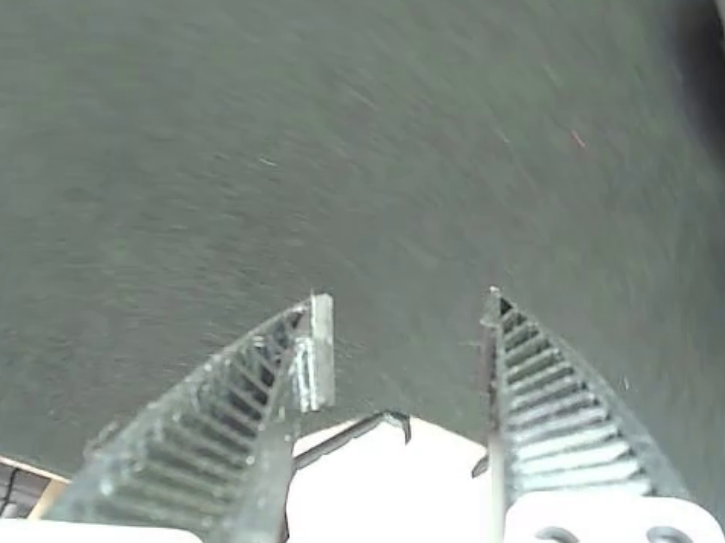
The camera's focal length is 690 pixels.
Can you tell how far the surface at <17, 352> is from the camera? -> In this image, the depth of the surface at <17, 352> is roughly 0.277 meters.
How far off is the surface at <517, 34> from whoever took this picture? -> Looking through the camera, the surface at <517, 34> is about 0.236 meters away.
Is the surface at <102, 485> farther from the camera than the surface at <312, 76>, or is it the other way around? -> Checking the surface at <102, 485> against the surface at <312, 76>, the farther from the camera turns out to be the surface at <312, 76>.
